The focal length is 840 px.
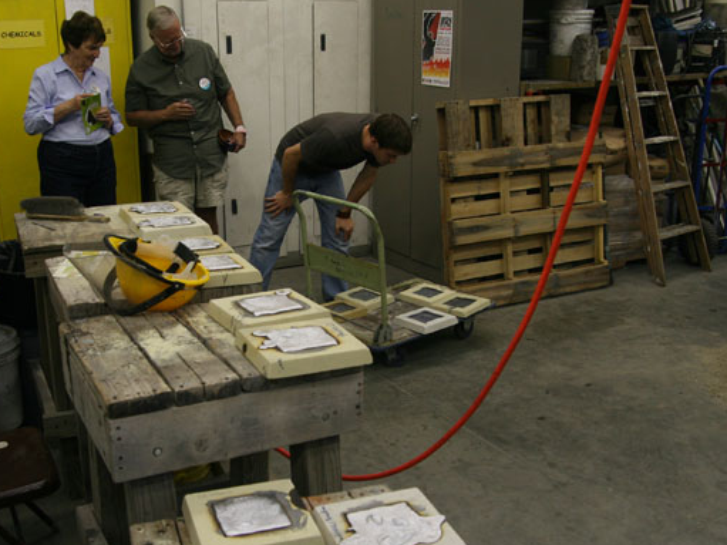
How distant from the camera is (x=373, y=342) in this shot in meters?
4.72

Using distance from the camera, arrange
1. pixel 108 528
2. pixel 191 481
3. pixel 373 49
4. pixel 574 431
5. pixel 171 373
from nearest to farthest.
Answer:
pixel 171 373 < pixel 108 528 < pixel 191 481 < pixel 574 431 < pixel 373 49

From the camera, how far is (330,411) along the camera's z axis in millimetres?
2324

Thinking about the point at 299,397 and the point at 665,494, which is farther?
the point at 665,494

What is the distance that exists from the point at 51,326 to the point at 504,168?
3.47 m

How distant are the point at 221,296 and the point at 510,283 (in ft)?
11.4

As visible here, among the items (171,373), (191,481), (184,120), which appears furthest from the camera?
(184,120)

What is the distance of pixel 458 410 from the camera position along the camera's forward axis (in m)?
4.33

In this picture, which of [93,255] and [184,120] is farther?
[184,120]

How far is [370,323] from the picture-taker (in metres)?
4.96

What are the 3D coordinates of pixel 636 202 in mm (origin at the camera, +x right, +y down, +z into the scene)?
(2120, -538, 6748)

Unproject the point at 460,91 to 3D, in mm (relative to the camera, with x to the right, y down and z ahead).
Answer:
(675, -1271, 6038)

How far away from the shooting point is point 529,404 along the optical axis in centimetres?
442

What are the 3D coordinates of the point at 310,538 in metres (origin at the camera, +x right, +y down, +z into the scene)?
(-0.12, 0.59, 1.85)

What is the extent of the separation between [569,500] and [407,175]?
3526 mm

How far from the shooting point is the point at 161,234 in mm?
3319

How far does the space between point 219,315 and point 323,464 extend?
55 centimetres

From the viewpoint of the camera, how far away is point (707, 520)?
11.2 feet

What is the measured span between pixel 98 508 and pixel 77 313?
639 millimetres

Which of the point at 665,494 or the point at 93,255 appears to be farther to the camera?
the point at 665,494

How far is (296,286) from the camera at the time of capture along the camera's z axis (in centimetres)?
637

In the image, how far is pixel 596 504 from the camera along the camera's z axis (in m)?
3.51

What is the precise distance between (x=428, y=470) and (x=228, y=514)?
1.94 meters
